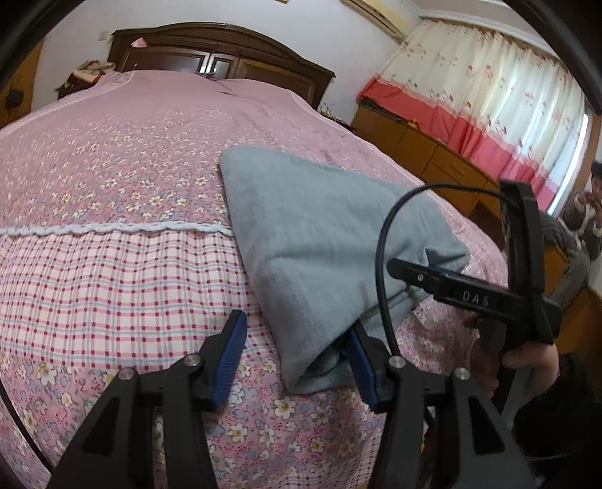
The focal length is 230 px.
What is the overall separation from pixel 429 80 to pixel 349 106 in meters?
1.05

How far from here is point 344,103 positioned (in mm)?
2308

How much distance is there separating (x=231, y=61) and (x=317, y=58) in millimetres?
905

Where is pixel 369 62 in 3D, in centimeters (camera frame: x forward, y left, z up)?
(193.4, -93.9, 227.2)

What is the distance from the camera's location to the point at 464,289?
146 mm

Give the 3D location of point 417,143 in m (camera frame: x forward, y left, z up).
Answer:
(1.861, -1.250, 1.107)

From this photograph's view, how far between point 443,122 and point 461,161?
48.6cm

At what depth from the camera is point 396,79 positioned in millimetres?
1936

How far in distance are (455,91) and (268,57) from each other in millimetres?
1844

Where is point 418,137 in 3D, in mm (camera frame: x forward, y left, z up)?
(1846, -1262, 1180)

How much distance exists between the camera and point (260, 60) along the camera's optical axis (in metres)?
1.60

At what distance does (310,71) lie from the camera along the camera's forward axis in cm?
182.9

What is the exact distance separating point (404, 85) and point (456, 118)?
769 mm

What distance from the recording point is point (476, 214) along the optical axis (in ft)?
4.77

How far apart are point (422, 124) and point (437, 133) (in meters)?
0.20

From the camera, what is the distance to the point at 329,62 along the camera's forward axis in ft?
6.07

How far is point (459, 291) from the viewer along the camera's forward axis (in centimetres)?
14.8

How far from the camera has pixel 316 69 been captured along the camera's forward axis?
181.4 centimetres
